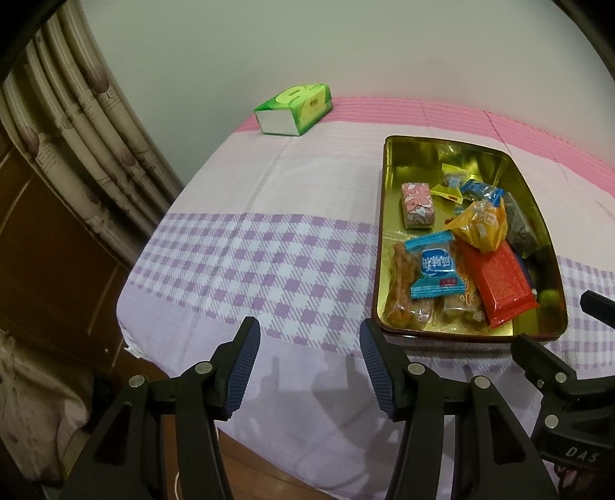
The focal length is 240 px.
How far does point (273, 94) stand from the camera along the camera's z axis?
19.39 inches

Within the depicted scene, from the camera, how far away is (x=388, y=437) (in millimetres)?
136

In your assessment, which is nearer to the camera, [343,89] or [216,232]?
[216,232]

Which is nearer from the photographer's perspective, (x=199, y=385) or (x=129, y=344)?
(x=199, y=385)

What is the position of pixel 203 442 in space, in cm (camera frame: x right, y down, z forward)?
(-2.7, 4.7, 4.4)

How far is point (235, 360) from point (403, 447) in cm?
6.5

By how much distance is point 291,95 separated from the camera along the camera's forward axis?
0.362 metres

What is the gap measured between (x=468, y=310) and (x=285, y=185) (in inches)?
10.23

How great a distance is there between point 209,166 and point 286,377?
1.284 ft

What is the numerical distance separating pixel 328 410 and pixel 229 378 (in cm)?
12.4

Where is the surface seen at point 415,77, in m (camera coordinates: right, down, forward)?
(0.228, -0.389, 0.354)

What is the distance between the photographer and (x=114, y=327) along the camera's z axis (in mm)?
801

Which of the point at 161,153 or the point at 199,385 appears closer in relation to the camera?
the point at 199,385

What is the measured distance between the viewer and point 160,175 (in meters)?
0.786

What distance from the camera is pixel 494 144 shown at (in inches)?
11.00

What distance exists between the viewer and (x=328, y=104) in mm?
404

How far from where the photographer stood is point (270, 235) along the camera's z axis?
26.4 centimetres

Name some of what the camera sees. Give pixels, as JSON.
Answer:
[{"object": "plain pale wall", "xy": [345, 46]}]
